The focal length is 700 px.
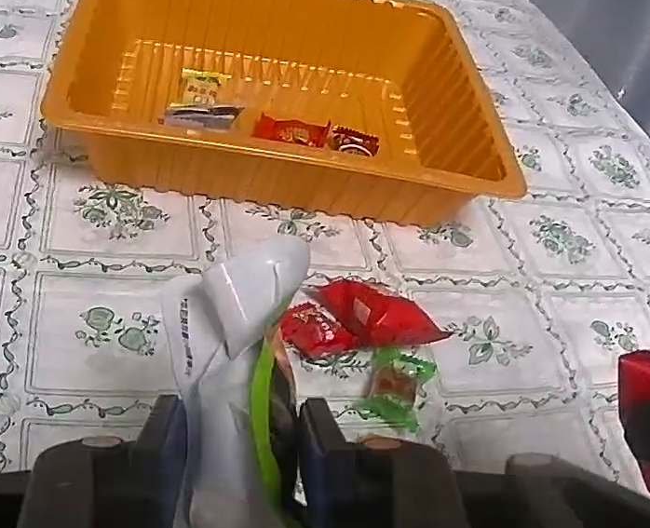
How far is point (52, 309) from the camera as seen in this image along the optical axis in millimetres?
317

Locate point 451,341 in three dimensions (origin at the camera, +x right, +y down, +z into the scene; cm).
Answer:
(7.0, 4.2, 37.7)

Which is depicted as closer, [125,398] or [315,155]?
[125,398]

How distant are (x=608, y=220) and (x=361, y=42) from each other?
235 mm

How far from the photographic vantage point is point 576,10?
3.449 ft

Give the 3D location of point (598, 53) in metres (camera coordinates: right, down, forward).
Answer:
(0.466, -0.346, 1.069)

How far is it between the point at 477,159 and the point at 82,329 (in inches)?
10.07

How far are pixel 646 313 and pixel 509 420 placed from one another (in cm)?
16.5

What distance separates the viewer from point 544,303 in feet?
1.39

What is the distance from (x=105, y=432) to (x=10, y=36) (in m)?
0.32

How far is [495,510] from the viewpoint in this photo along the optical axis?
3.88 inches

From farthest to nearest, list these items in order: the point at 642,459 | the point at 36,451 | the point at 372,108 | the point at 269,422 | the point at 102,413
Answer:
the point at 372,108 → the point at 102,413 → the point at 36,451 → the point at 642,459 → the point at 269,422

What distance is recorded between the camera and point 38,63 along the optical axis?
43.9 centimetres

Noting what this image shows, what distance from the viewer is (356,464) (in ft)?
0.34

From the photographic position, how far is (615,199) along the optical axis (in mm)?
531

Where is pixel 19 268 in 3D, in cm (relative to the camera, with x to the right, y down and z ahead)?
(-15.3, 0.3, 32.7)

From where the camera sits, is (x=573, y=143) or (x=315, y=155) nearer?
(x=315, y=155)

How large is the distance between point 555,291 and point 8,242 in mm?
329

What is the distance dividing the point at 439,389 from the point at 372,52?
28.6 cm

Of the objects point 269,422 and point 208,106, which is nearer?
point 269,422

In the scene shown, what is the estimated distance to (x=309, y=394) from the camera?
328 millimetres

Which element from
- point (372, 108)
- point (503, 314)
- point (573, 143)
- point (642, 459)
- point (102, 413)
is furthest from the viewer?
point (573, 143)

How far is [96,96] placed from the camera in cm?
39.3
